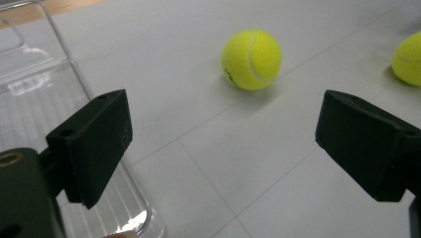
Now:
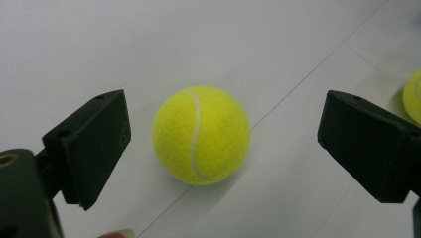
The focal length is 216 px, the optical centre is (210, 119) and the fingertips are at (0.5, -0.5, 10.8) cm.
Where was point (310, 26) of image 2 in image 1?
[320, 28]
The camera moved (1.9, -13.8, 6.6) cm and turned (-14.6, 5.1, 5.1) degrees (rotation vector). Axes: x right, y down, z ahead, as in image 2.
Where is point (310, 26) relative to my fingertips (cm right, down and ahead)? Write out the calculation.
Match in image 1: (320, 28)
Lens distortion: small
Without the rotation = (320, 28) rotated by (14.6, -5.1, -5.1) degrees = (300, -51)
Parallax in y = -51 - 26 = -77 px
Pixels from centre = -51 - 119 = -170 px
Depth = (focal length * move down - pixels from centre * move ahead) / parallax = (216 * (-13.8) - (-170) * 6.6) / (-77) = (-2980.8 - (-1122)) / (-77) = -1858.8 / (-77) = 24.1 cm
Right of the camera = (x - centre x) * depth / focal length = (310 - 210) * 24.1 / 216 = 11.2 cm
Down from the camera = (y - centre y) * depth / focal length = (26 - 119) * 24.1 / 216 = -10.4 cm
Offset = (right, down, depth) - fingertips = (11.2, -10.4, 24.1) - (0.5, -0.5, 10.8) = (10.7, -9.9, 13.3) cm
If I closed now, would that point be between the fingertips? no
